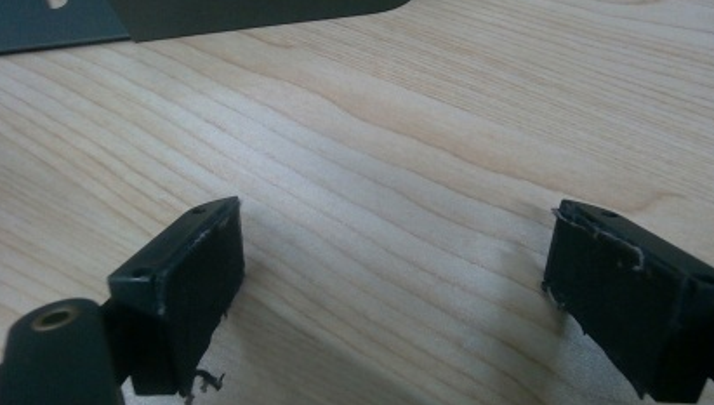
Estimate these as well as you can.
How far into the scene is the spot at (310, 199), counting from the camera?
Its depth is about 11.2 centimetres.
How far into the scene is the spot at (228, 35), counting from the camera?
Its depth is about 14.5 centimetres.
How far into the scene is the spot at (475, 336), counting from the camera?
Its depth is about 9.4 centimetres.
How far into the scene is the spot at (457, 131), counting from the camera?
Its depth is about 12.3 centimetres.
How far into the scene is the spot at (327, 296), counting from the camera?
Its depth is about 9.9 centimetres.
